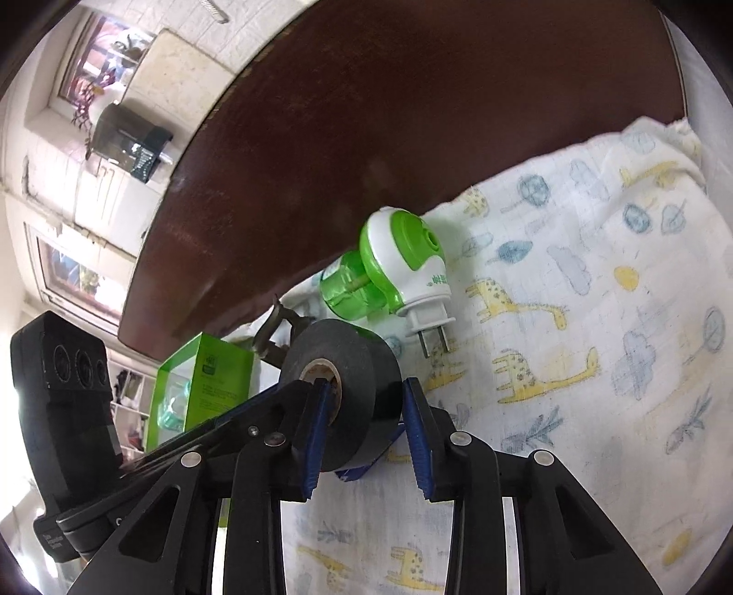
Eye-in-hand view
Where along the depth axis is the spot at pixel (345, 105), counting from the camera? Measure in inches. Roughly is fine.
4
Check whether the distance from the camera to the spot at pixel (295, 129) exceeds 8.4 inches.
no
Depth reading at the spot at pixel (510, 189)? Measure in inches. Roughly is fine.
5
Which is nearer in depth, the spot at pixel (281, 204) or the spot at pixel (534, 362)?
spot at pixel (534, 362)
